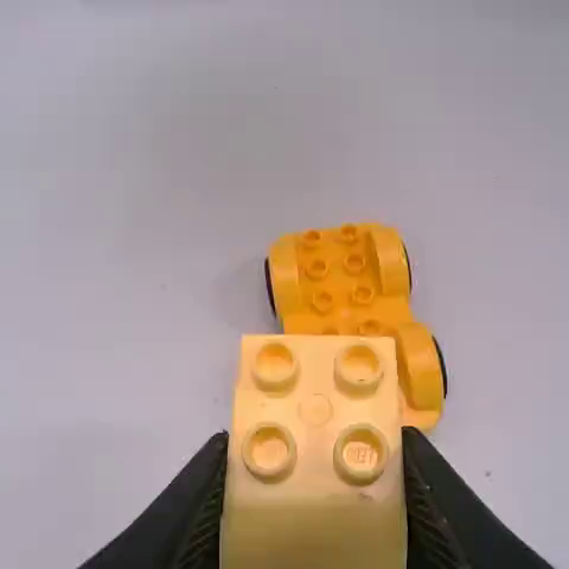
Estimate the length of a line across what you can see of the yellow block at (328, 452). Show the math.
Physical size ≈ 3.2 cm
Edges: (229, 452), (401, 452)
Size in pixels = 401 − 229 = 172 px
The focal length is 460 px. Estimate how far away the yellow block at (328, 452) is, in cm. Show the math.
Depth = focal length × physical size ÷ size in pixels = 460 × 3.2 ÷ 172 = 8.6 cm
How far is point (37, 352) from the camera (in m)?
0.206
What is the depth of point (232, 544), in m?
0.079
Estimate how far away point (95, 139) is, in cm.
28.4
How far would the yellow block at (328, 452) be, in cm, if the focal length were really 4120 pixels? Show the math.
Depth = focal length × physical size ÷ size in pixels = 4120 × 3.2 ÷ 172 = 76.7 cm
